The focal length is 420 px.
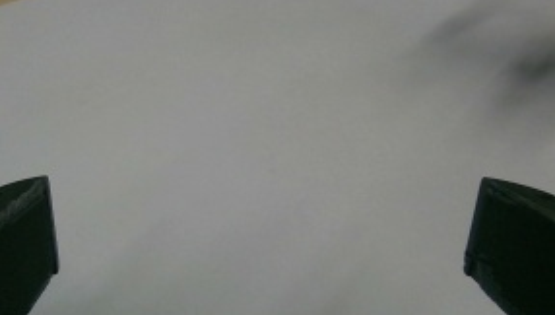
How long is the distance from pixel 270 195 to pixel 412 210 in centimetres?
8.1

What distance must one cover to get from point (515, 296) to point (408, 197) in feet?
0.59

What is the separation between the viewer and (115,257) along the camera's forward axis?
0.20 meters

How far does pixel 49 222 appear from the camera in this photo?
0.08 metres

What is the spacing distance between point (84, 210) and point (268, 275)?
10.8 cm

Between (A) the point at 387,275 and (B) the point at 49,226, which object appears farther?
(A) the point at 387,275

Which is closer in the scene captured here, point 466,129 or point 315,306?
point 315,306

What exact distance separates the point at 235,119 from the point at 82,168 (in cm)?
10.8

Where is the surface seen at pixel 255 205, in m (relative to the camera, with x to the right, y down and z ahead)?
(-0.013, 0.027, 0.242)

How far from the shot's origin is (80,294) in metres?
0.19

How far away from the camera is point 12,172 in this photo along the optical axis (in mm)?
237

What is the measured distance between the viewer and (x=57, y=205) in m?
0.22

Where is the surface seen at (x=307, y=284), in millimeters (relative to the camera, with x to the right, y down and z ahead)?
(14, 63, 209)

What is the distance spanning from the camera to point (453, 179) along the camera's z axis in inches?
10.83

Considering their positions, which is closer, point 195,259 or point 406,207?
point 195,259

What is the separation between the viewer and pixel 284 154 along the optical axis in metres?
0.28

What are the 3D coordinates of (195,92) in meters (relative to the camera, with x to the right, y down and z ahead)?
(-0.063, -0.049, 0.313)

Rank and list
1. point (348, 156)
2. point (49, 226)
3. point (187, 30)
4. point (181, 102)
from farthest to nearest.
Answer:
point (187, 30), point (181, 102), point (348, 156), point (49, 226)

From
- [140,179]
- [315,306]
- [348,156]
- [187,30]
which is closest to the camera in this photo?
[315,306]

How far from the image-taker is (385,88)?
13.36 inches

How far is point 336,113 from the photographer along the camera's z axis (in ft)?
1.02

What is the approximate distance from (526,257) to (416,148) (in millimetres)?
217

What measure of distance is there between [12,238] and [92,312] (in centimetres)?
13.7
